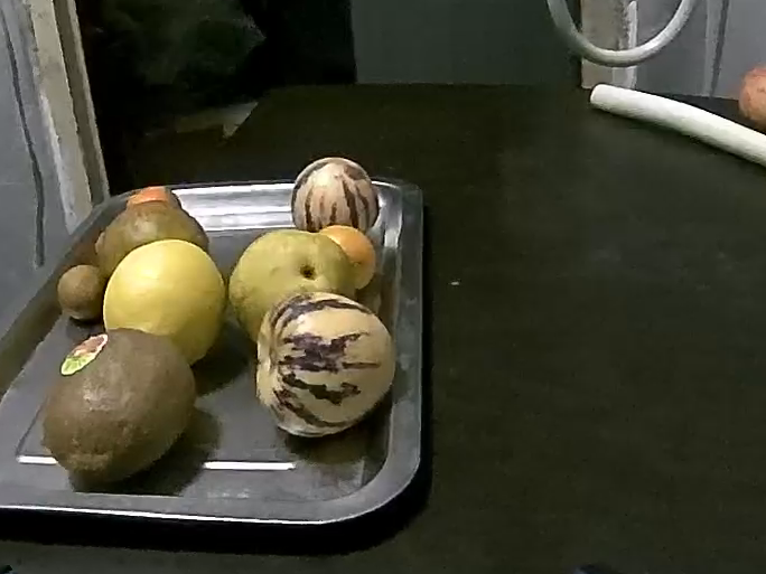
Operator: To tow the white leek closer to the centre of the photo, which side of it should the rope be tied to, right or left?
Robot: left
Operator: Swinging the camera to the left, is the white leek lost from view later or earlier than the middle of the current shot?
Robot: earlier
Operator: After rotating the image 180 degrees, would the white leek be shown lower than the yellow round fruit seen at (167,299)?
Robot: yes
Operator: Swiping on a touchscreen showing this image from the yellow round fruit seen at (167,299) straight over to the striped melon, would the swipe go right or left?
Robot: right
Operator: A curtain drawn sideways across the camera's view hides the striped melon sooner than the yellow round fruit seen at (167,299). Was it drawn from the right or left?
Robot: right
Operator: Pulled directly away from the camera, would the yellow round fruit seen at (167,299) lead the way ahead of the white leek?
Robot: no
